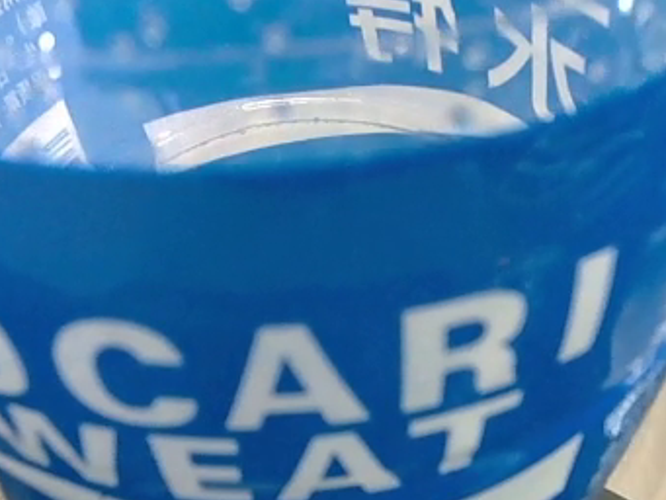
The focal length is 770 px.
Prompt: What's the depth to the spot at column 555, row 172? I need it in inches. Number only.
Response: 2

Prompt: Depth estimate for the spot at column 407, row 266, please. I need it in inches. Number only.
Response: 2

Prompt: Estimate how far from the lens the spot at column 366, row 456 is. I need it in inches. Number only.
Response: 2

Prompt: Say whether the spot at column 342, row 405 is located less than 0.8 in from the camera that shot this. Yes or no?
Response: No

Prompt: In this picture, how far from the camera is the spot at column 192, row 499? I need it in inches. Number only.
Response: 2

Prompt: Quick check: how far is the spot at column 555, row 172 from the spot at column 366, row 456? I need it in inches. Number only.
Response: 1

